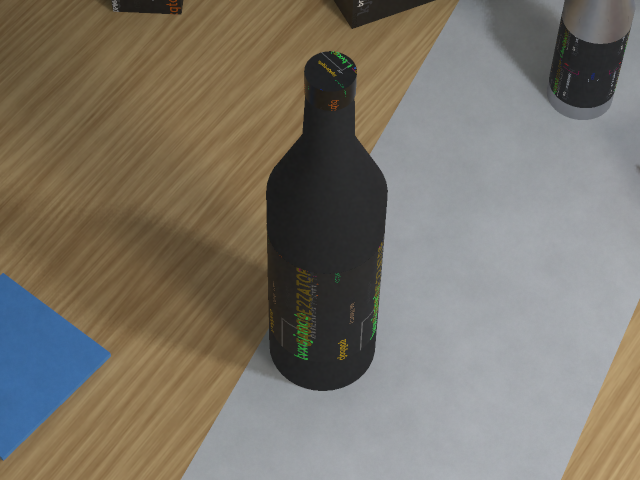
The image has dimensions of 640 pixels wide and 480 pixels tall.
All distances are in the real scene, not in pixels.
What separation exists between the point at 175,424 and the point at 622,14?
0.442 metres

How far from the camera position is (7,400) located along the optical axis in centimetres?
114.7

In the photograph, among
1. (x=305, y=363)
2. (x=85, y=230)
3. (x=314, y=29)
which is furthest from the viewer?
(x=314, y=29)

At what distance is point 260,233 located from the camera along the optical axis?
123.6 cm

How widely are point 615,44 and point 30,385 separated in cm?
49.7

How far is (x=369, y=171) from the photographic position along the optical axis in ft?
3.288

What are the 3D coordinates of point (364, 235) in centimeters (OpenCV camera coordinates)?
(2.7, -0.3, 101.5)

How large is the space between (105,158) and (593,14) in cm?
38.6

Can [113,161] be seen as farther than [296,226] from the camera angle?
Yes

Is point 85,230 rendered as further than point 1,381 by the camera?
Yes

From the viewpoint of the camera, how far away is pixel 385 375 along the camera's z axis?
1.167m

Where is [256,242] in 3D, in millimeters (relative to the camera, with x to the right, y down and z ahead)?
(-47, 2, 1231)

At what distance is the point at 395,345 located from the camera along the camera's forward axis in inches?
46.52

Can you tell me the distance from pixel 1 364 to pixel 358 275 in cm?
28.2

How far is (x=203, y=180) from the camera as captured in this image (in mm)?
1263

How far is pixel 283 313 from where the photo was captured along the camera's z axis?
3.597 feet

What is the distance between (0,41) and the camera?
1.340 metres
